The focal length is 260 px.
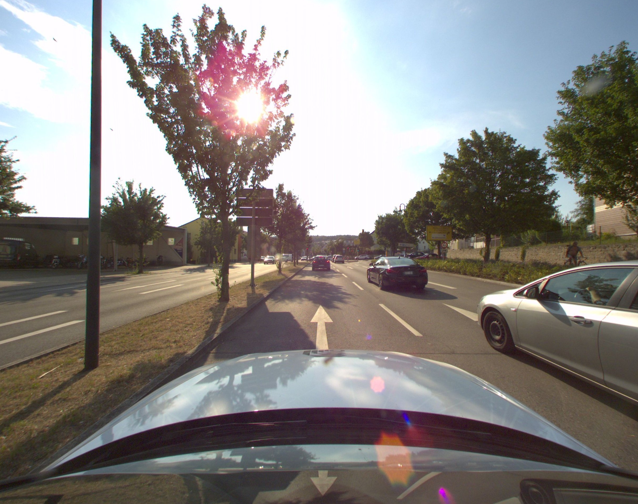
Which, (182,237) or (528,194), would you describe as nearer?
(528,194)

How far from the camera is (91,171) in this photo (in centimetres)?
331

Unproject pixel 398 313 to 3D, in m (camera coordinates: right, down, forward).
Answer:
(2.00, 1.53, 6.45)

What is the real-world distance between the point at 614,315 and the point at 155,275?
25756 millimetres

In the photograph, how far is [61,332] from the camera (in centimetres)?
520

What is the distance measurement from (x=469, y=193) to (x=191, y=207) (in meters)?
14.6

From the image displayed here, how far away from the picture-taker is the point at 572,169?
28.2ft

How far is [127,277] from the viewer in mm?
19002

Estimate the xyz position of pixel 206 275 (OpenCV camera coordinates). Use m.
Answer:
(-8.84, 1.85, 20.17)

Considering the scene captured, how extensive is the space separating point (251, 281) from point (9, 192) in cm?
1293

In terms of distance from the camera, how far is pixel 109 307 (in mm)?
7752

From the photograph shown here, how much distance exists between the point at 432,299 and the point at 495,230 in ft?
38.0

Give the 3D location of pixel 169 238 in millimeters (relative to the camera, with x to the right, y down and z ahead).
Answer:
(-21323, -1884, 36605)

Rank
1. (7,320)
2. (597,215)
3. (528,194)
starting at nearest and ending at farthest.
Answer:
1. (7,320)
2. (528,194)
3. (597,215)

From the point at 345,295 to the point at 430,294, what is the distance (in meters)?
3.04

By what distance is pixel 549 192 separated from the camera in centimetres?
1539

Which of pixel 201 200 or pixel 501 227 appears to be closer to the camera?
pixel 201 200

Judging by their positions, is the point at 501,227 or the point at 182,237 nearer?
the point at 501,227

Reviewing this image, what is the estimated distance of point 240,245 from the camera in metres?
65.3

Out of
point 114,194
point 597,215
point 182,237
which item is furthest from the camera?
point 182,237

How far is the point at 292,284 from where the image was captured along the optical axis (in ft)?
44.0

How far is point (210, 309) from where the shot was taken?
6.69 metres

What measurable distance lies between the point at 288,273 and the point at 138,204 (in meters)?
13.3
